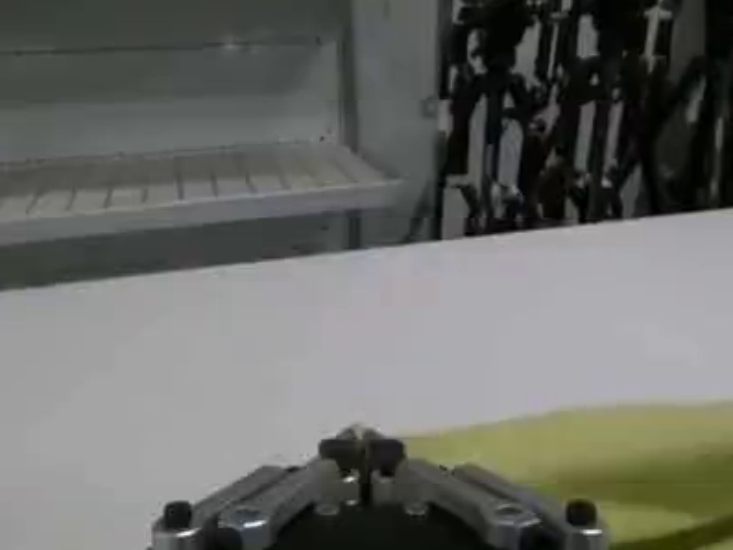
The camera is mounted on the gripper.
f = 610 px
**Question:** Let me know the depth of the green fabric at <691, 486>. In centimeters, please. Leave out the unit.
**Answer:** 27.2

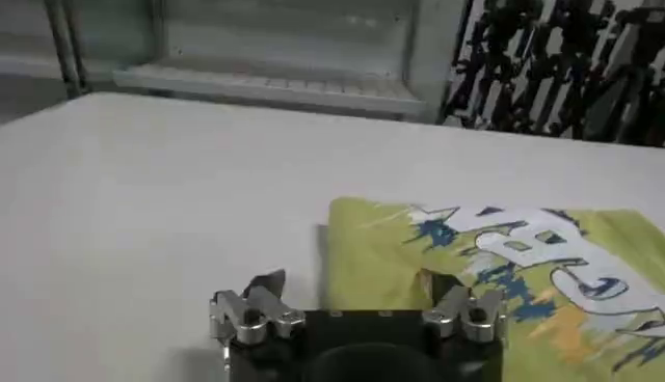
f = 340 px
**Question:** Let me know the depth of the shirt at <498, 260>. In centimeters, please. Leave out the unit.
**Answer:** 26.1

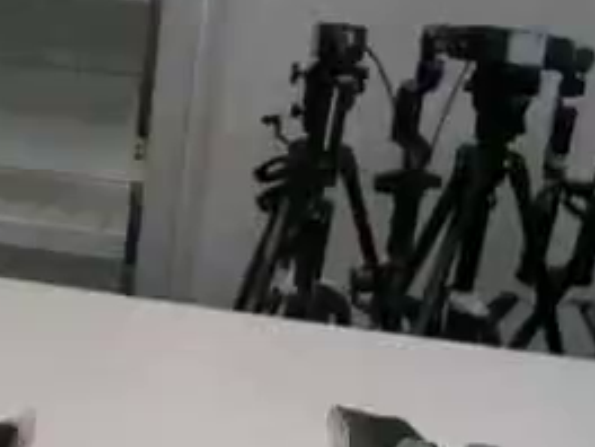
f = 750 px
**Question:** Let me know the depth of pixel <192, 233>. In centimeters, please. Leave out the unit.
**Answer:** 157.1

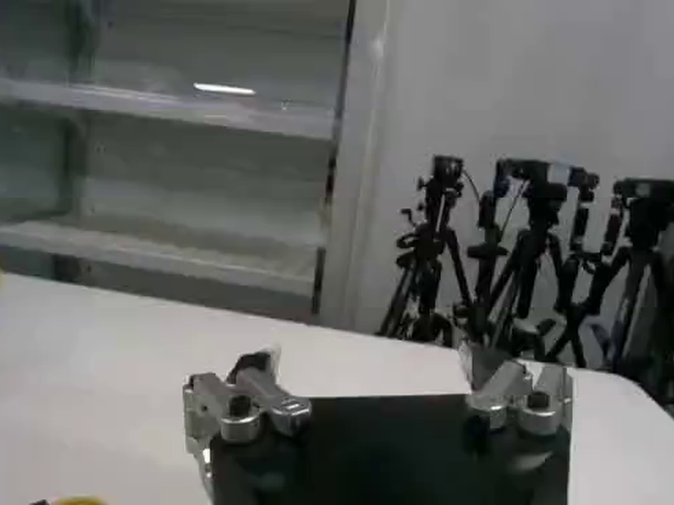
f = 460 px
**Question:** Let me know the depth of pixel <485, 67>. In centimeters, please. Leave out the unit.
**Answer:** 146.0

